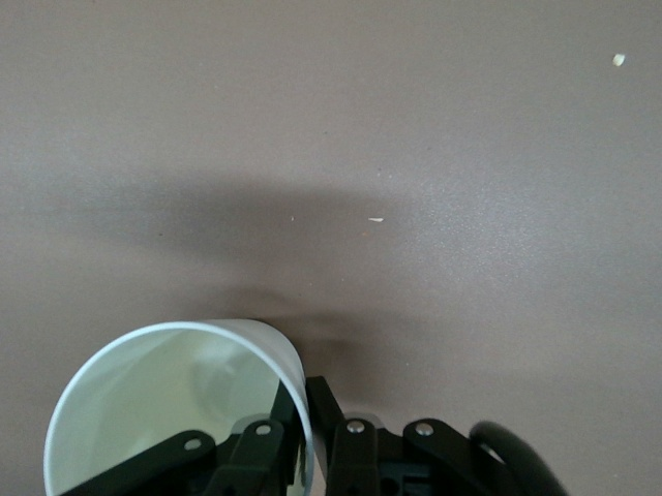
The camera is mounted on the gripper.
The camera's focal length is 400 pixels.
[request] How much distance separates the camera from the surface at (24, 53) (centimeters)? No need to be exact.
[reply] The surface at (24, 53) sits 19 centimeters from the camera.
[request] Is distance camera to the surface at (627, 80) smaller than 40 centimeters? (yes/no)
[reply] yes
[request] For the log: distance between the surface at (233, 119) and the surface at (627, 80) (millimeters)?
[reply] distance from the surface at (233, 119) to the surface at (627, 80) is roughly 177 millimeters
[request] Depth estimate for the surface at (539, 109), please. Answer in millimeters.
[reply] Looking through the camera, the surface at (539, 109) is about 178 millimeters away.
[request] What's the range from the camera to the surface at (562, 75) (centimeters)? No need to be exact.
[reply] The estimated depth of the surface at (562, 75) from the camera is 18 centimeters.
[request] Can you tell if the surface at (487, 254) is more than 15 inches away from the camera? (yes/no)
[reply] no
